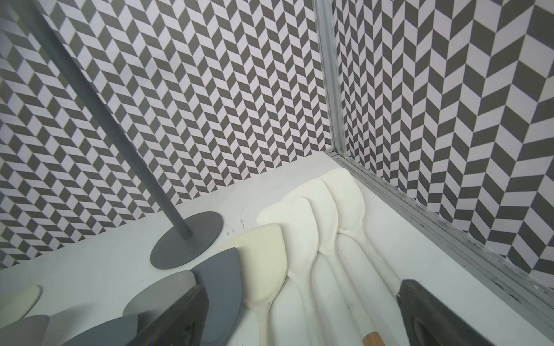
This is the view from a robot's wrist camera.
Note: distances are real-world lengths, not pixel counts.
The spot at (466,298) and the spot at (406,133) are ten inches apart.
Of the spot at (64,217) and the spot at (466,298), the more remote from the camera is the spot at (64,217).
The camera is separated from the spot at (252,135) by twenty-two inches.
Comparing the spot at (485,325) with the spot at (108,123), the nearer to the camera is the spot at (485,325).
The distance from the camera to the spot at (366,298) comes out to nine inches.
In camera coordinates, the spot at (406,133) has a depth of fourteen inches.
